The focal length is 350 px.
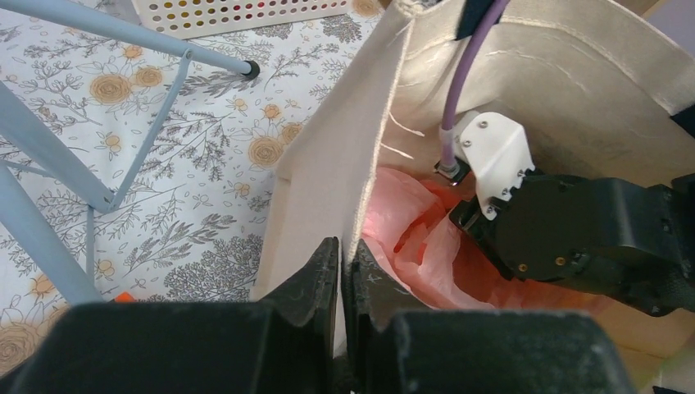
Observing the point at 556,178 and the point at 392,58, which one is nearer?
the point at 392,58

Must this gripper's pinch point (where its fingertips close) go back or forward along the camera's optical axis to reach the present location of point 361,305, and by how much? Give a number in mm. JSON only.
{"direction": "back", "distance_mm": 70}

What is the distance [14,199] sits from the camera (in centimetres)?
14.9

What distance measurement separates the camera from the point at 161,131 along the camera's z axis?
38.0cm

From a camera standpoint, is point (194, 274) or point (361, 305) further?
point (194, 274)

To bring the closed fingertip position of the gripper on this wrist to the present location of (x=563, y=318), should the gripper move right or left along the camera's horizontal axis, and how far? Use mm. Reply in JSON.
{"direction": "right", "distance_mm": 23}

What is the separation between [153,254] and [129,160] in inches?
4.09

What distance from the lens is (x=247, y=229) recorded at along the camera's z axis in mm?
365

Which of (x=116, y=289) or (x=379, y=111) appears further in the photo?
(x=116, y=289)

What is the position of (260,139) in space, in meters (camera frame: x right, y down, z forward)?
(-0.102, -0.070, 0.405)

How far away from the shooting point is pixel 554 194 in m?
0.188

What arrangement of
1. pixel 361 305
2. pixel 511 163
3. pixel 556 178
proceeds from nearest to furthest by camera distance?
pixel 361 305, pixel 556 178, pixel 511 163

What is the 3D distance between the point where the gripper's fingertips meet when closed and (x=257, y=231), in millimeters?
238

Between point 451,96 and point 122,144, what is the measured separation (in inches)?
13.25

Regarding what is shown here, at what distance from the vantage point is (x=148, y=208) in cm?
34.9

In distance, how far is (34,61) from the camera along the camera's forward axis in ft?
1.227

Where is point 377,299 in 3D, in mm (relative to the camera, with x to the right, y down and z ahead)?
(7, 23, 82)

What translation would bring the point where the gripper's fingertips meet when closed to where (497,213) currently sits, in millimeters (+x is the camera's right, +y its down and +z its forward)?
(98, -11, 77)

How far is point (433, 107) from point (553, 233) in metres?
0.106

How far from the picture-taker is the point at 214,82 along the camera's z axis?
417 mm

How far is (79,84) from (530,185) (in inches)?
17.69

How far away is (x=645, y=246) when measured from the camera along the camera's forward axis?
0.532 feet

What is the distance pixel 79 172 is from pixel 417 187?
0.876 ft

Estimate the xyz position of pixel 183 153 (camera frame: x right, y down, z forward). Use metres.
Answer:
(-0.178, -0.051, 0.378)

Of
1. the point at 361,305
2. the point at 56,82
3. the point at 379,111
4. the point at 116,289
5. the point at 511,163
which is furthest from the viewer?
the point at 56,82

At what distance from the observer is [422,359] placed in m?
0.031

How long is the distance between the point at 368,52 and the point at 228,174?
261 millimetres
